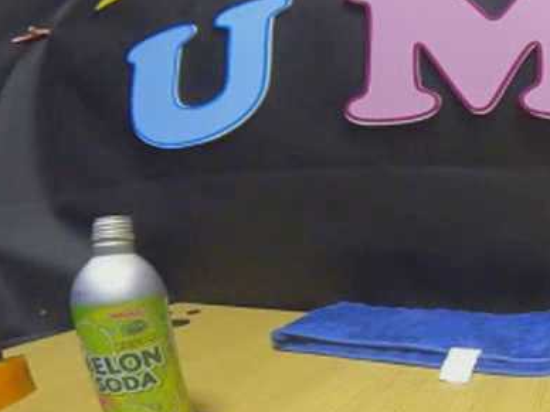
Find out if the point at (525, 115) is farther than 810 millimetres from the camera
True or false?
false

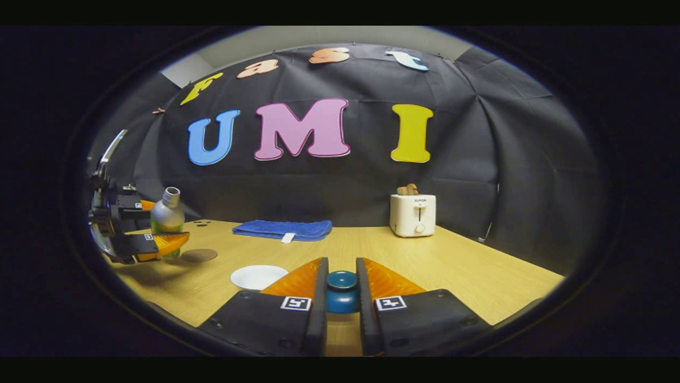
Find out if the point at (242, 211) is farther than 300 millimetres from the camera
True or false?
true

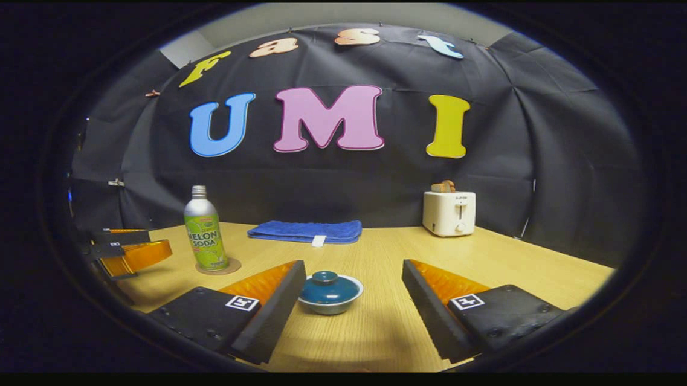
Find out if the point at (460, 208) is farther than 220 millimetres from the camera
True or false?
true

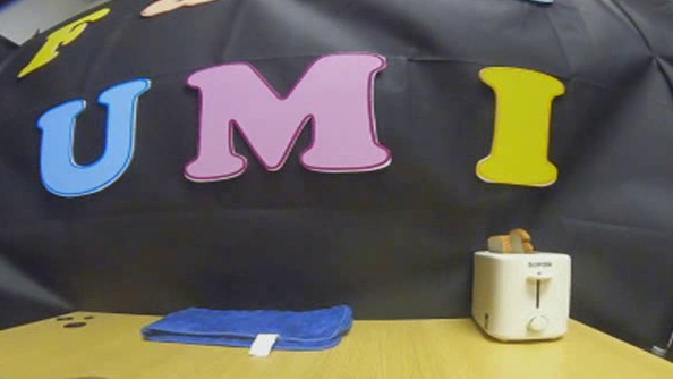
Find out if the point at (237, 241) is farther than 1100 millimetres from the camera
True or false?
false

